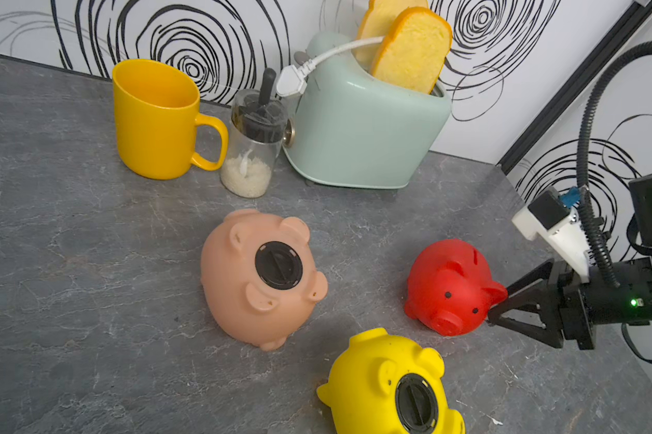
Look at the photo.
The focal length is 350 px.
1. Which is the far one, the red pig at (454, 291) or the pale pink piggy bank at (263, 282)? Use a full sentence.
For the red pig at (454, 291) versus the pale pink piggy bank at (263, 282), the deeper object is the red pig.
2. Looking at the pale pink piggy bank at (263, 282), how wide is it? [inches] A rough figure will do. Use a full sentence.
The width of the pale pink piggy bank at (263, 282) is 4 inches.
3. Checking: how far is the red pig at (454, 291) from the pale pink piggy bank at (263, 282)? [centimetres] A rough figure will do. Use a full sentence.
The real-world distance between the red pig at (454, 291) and the pale pink piggy bank at (263, 282) is approximately 23 centimetres.
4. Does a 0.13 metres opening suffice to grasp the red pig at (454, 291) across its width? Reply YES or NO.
YES.
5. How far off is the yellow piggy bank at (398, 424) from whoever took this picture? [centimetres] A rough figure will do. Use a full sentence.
Measured from the camera, the yellow piggy bank at (398, 424) is 27 centimetres away.
